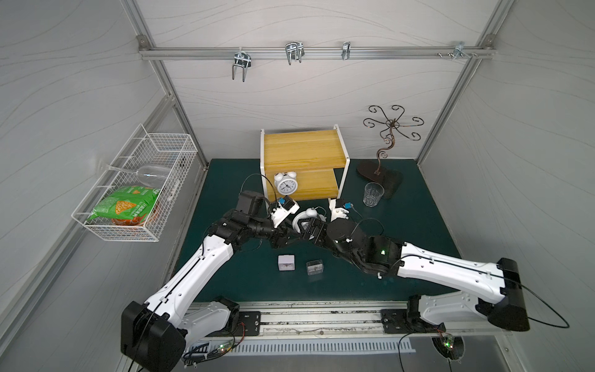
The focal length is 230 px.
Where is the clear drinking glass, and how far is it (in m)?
(373, 191), 1.062 m
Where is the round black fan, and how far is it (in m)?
(452, 347), 0.727 m
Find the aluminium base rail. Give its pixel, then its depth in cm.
(383, 320), 75.3 cm
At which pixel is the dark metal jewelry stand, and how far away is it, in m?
(390, 180), 1.006 m
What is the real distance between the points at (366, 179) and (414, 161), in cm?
33.9
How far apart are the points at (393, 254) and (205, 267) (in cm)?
39.9
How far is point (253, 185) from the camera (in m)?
0.602
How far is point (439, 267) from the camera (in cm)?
46.2
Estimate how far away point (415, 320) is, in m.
0.648
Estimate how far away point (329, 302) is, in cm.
81.5
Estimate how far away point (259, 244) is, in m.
0.668
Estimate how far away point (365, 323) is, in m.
0.765
